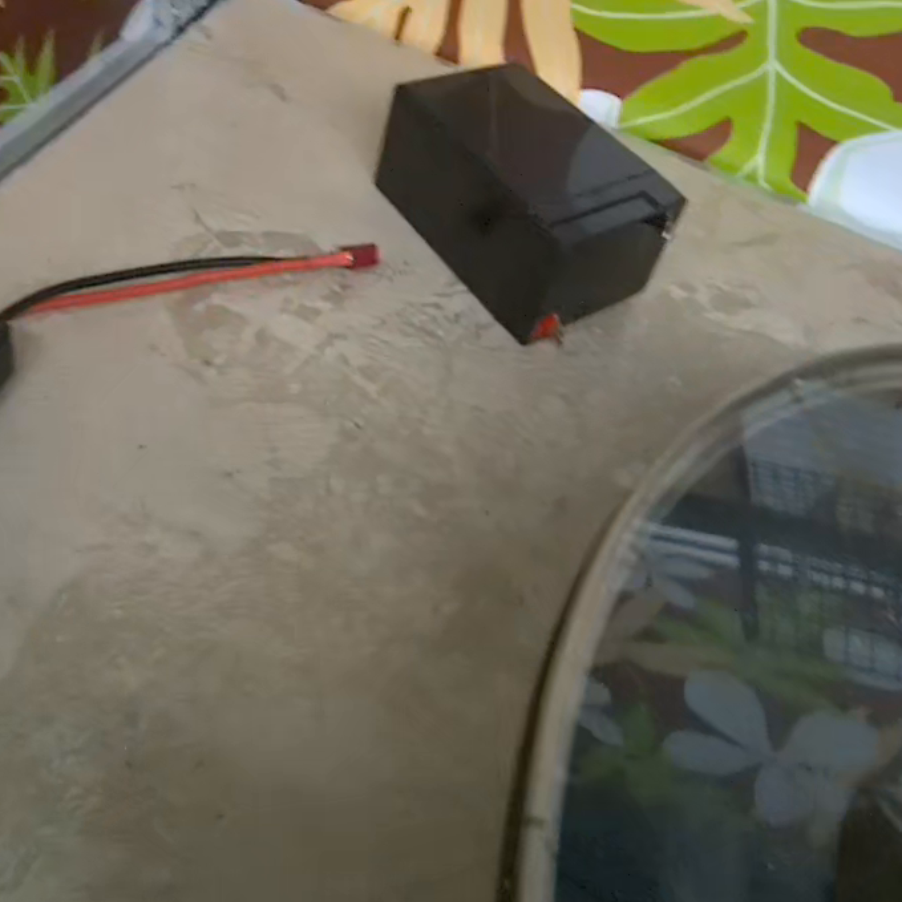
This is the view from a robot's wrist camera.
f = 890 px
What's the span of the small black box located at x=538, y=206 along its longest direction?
Approx. 11.7cm

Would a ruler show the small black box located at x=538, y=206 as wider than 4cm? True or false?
True

